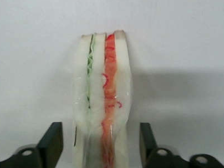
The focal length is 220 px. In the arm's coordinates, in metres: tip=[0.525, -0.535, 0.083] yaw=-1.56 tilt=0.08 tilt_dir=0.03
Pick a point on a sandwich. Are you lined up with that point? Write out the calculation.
Sandwich: at (101, 110)
Going straight down, the gripper lands at: (103, 125)
Gap right in the image ≈ -0.001 m
Gap up in the image ≈ 0.010 m
Image right, in the arm's axes = (cos(yaw), sin(yaw)) = (cos(-1.56), sin(-1.56)) = (0.011, -1.000)
Image up, in the arm's axes = (-sin(yaw), cos(yaw)) = (1.000, 0.011)
Move = gap right × image right + gap up × image up = -0.001 × (0.011, -1.000) + 0.010 × (1.000, 0.011) = (0.010, 0.001) m
Target = tip + move = (0.525, -0.535) + (0.010, 0.001) = (0.535, -0.534) m
Length of the move = √(0.010² + 0.001²) = 0.010 m
Lined up (within 0.02 m)? 0.010 < 0.02, so yes
